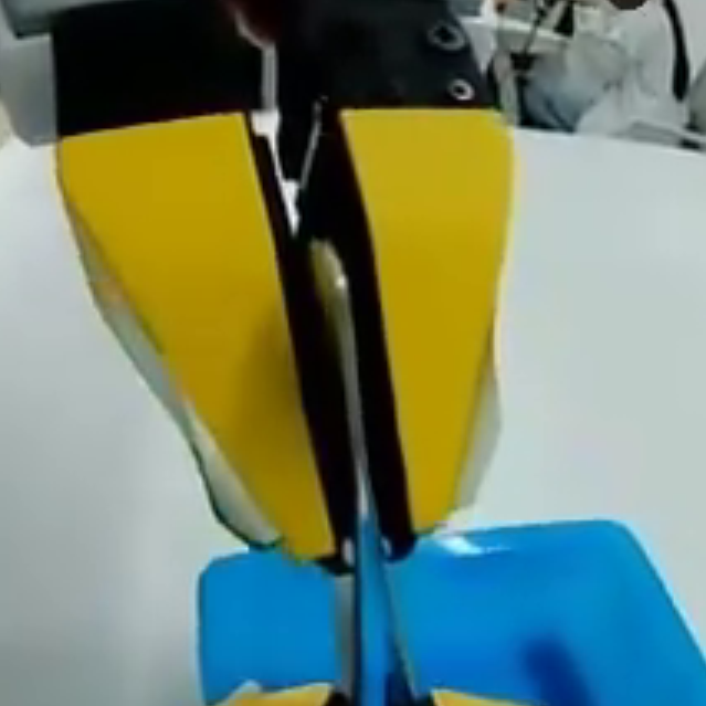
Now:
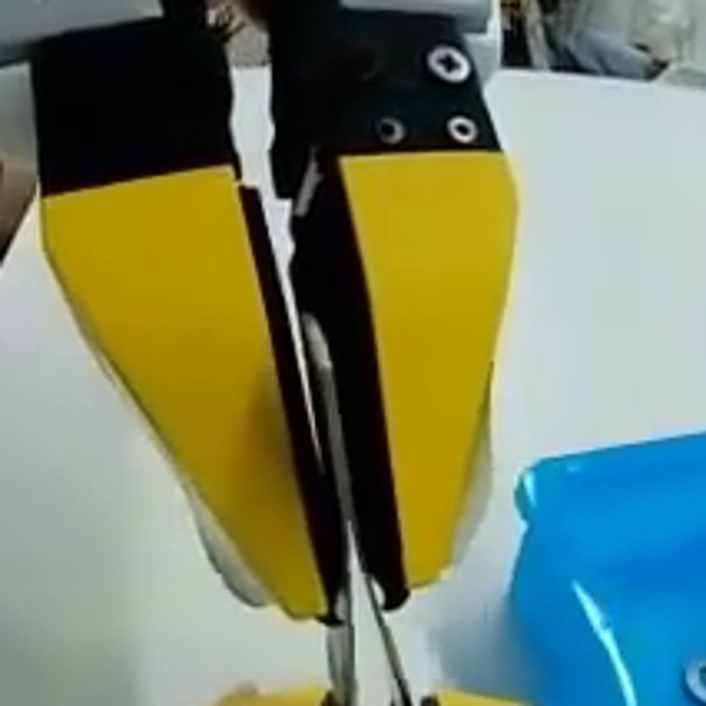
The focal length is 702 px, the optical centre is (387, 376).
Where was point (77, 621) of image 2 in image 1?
out of view
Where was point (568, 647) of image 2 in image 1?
out of view
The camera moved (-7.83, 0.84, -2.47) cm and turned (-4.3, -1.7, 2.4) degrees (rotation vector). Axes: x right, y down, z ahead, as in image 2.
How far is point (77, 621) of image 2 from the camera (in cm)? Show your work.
Same point in image 1: out of view, so can't triangulate
Depth ≈ 20.1 cm
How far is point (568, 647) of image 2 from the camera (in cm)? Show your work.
Same point in image 1: out of view, so can't triangulate
Depth ≈ 17.4 cm
